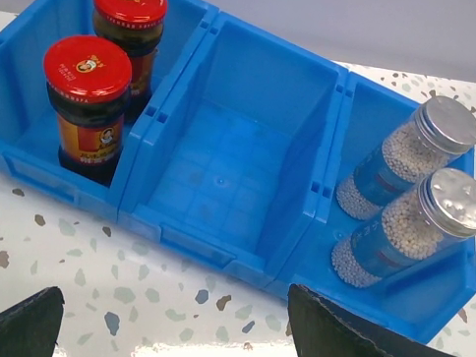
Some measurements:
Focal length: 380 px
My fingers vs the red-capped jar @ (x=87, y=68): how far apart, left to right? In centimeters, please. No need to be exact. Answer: 7 cm to the left
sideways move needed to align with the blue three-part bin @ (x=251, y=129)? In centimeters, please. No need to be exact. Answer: 8 cm to the right
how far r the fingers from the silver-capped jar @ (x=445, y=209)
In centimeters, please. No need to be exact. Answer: approx. 25 cm
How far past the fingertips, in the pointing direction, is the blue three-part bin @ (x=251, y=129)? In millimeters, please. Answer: approx. 335 mm
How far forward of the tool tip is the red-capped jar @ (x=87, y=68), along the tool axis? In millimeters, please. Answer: approx. 203 mm
